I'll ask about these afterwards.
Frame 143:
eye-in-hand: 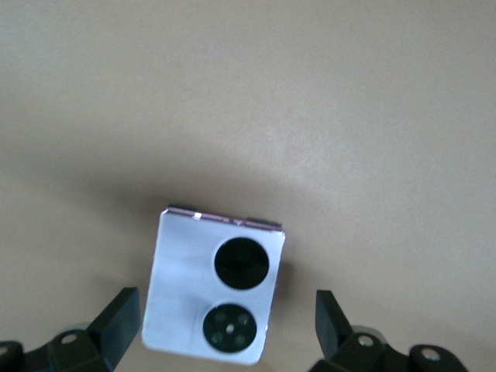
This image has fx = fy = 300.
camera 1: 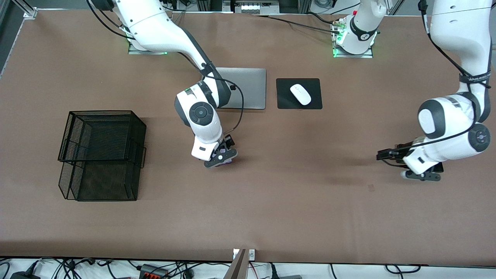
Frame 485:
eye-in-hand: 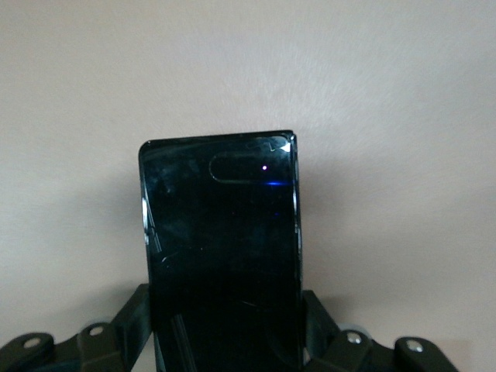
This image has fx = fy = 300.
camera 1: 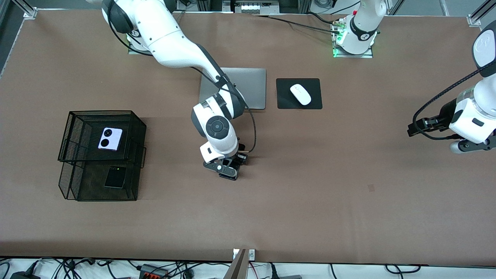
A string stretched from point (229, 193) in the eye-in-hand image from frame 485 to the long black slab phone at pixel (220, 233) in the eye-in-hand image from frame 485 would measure 18 millimetres.
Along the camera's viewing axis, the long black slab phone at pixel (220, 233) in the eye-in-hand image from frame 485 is 131 millimetres out.
